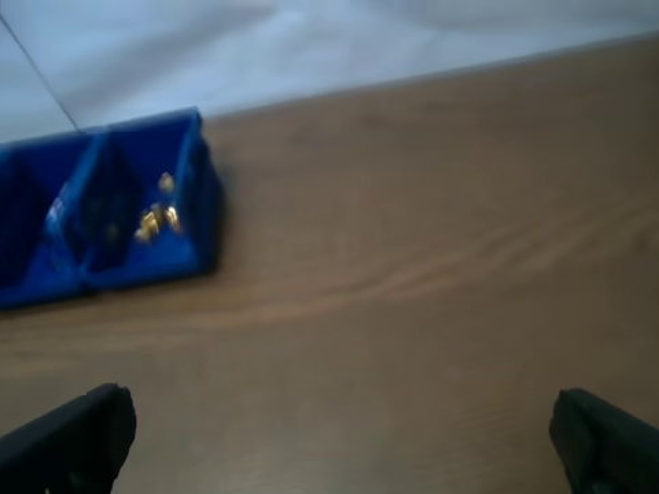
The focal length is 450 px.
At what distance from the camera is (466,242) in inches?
15.15

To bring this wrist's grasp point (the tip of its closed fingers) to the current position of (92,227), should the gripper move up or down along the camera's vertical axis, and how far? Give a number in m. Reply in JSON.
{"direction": "up", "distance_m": 0.048}

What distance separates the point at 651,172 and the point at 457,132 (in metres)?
0.19

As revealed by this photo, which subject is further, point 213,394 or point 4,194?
point 4,194

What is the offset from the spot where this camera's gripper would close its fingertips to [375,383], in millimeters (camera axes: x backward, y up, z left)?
(-210, -63, -28)

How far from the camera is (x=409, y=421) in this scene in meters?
0.29

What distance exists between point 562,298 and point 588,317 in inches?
0.89

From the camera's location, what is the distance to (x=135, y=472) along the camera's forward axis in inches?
11.52

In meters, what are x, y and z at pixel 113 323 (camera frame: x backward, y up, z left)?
(-0.383, -0.064, 0.181)

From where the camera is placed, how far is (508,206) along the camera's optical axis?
407 mm

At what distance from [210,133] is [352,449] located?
0.43 metres

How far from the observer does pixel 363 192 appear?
450mm

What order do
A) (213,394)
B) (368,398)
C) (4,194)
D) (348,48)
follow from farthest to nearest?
(348,48) → (4,194) → (213,394) → (368,398)

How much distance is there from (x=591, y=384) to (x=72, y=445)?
30.3 cm

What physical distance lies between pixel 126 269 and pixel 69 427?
1.073 ft

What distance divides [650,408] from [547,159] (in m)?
0.26

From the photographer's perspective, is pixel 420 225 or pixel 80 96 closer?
pixel 420 225

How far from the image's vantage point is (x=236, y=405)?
31.4 centimetres

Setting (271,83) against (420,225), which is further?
(271,83)

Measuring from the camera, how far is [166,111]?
0.58 meters

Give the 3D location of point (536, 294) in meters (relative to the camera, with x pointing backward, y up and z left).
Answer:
(-0.337, -0.036, -0.159)

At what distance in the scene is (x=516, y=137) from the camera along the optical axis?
18.72 inches

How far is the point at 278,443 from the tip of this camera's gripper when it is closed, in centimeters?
21.7

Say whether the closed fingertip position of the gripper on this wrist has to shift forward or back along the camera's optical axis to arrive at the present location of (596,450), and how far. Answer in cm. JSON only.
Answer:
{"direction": "back", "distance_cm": 1.7}

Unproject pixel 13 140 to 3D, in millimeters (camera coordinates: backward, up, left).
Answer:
(-587, 135, 402)

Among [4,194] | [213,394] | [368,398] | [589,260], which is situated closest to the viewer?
[368,398]

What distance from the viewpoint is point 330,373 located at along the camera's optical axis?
31.9cm
